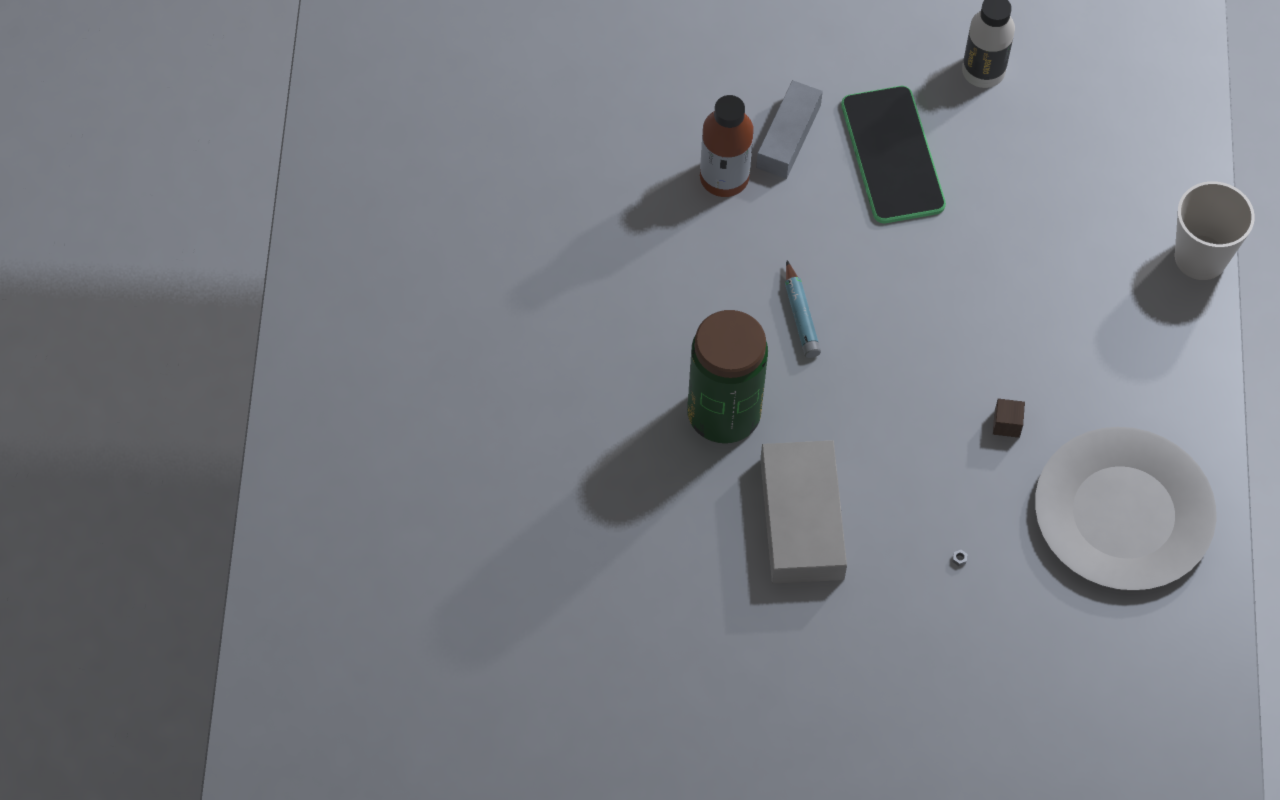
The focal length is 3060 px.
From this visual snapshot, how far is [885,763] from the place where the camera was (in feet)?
9.238

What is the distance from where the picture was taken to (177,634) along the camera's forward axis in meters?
3.758

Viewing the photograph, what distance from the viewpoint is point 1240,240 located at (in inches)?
117.58

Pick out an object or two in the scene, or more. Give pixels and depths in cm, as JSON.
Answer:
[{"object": "plate", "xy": [1125, 508], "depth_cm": 293.7}, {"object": "cup", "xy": [1211, 228], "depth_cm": 307.0}]

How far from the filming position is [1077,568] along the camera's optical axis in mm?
2896

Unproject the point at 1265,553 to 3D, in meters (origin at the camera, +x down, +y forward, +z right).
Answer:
(0.192, 3.835, 0.784)

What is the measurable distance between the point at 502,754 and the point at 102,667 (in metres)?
1.064

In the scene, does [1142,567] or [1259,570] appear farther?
[1259,570]

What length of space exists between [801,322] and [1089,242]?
0.312 metres

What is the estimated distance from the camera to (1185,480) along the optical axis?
2.945m

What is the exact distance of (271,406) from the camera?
9.768ft

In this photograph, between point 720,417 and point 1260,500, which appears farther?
point 1260,500

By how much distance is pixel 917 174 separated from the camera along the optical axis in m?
3.105

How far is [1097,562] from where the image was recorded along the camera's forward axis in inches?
114.30

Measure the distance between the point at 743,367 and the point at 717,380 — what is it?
0.030 metres

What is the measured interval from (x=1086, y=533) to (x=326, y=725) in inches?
29.27

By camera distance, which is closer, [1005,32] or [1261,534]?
[1005,32]

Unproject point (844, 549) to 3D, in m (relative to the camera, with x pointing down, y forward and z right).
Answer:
(0.141, 2.879, 0.192)
